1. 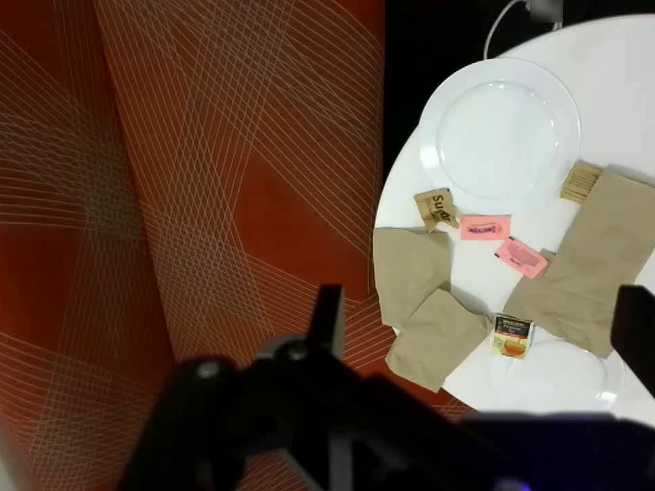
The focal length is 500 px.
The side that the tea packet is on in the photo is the right.
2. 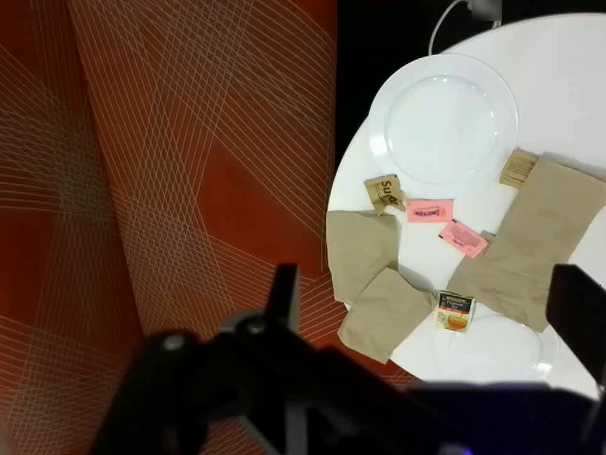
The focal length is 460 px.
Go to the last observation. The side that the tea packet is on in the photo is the right.
